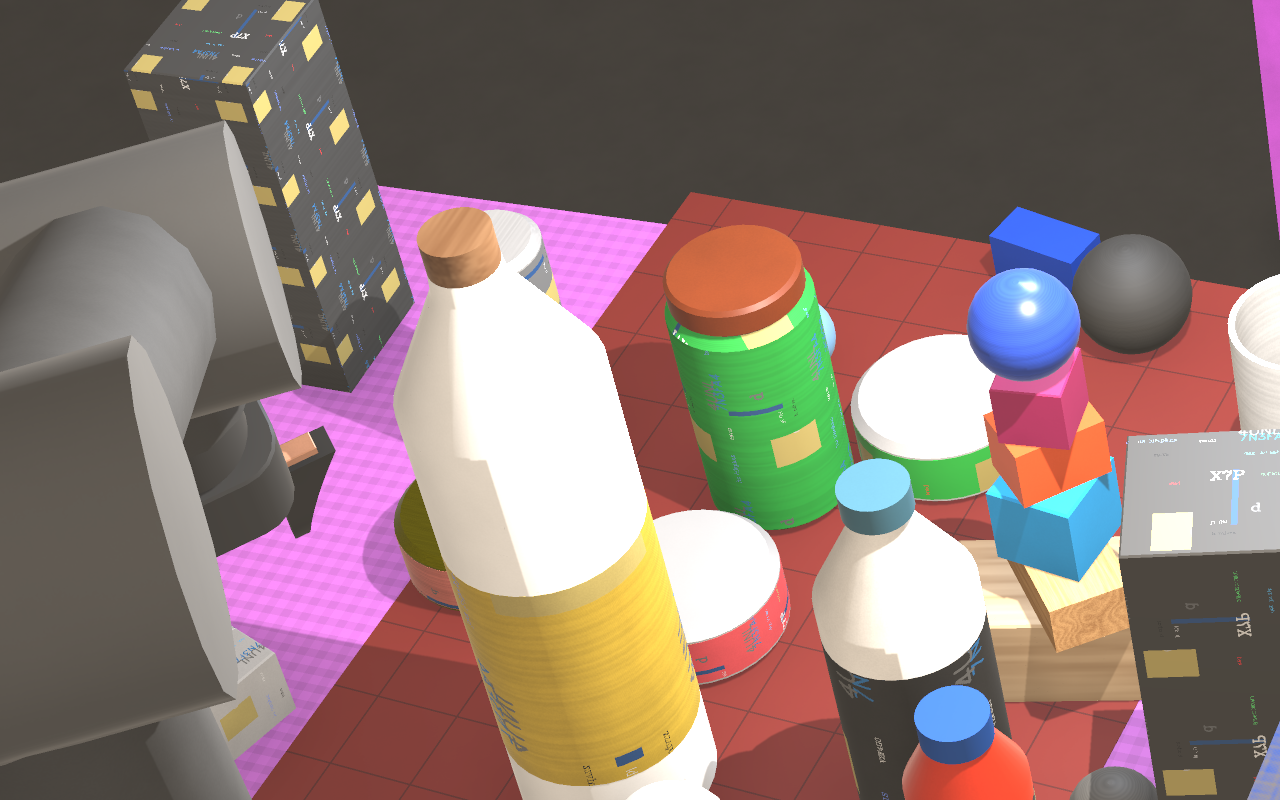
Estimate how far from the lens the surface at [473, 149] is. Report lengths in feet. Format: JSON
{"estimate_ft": 11.0}

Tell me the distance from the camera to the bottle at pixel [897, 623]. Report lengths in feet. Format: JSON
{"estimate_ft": 4.8}

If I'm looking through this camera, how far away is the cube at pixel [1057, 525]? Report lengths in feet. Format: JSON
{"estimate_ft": 5.0}

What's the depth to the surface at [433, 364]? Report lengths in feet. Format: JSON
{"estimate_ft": 4.7}

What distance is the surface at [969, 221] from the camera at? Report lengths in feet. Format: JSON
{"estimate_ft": 10.3}

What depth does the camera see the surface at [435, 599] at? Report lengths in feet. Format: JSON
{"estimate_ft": 5.6}

